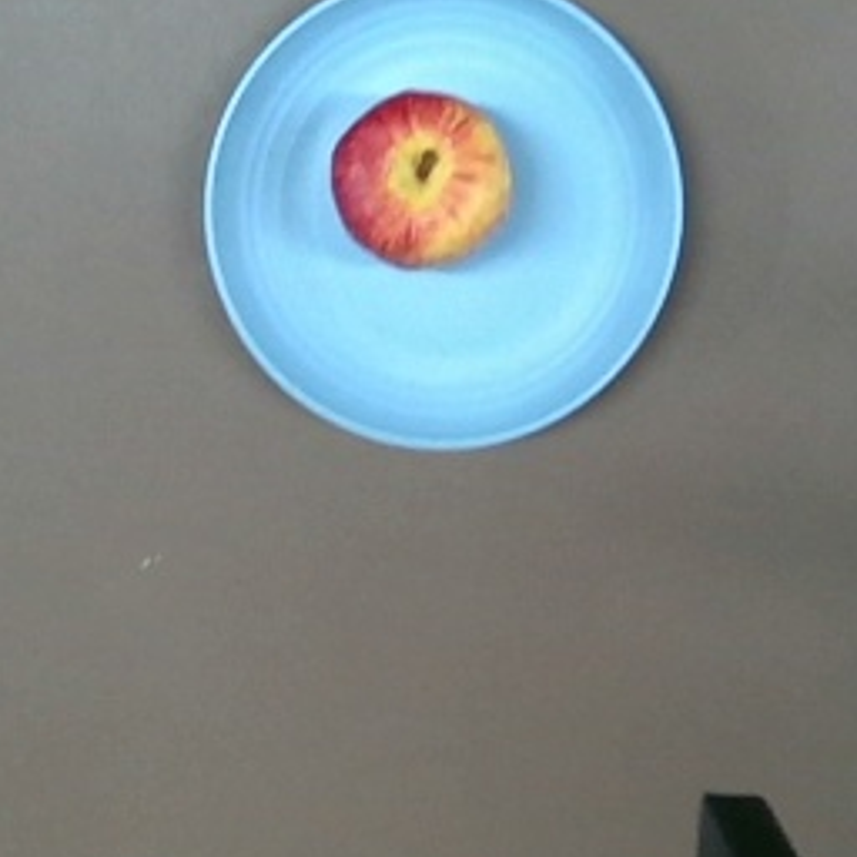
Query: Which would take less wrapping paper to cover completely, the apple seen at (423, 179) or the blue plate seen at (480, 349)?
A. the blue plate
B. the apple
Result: B.
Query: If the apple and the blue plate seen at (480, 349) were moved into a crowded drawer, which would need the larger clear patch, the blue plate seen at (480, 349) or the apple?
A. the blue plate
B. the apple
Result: A.
